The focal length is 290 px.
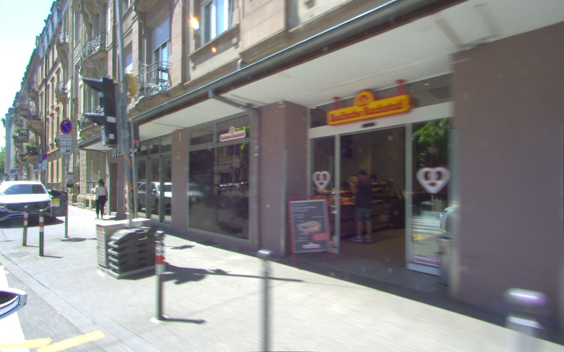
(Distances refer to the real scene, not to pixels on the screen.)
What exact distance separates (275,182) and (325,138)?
4.24 feet

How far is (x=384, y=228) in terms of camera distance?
866 centimetres

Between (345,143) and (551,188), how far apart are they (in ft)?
30.9

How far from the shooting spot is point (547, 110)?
293cm

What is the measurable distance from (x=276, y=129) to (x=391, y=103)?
2.23 meters

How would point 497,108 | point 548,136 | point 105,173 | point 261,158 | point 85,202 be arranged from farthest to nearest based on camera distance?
point 85,202 > point 105,173 > point 261,158 > point 497,108 > point 548,136

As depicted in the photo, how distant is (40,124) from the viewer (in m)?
29.8

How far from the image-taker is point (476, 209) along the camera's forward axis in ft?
10.9

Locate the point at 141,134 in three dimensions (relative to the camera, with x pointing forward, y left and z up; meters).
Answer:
(9.46, 4.61, 1.49)

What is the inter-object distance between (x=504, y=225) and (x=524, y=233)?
0.61ft

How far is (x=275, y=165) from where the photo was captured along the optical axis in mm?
5721

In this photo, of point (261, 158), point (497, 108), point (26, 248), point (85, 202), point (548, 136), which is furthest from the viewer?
point (85, 202)

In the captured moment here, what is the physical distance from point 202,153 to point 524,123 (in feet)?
21.7

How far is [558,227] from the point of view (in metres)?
2.93

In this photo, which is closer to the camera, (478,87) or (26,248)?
(478,87)

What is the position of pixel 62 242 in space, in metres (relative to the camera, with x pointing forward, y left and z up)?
(7.24, 5.53, -1.49)

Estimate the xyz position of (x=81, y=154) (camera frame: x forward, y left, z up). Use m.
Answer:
(19.55, 13.64, 1.75)

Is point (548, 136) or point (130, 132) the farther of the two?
point (130, 132)

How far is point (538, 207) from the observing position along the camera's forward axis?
2947 mm

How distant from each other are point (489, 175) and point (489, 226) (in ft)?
1.79

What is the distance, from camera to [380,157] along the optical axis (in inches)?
355

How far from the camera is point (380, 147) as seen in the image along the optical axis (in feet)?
29.6

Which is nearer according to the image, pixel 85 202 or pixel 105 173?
pixel 105 173
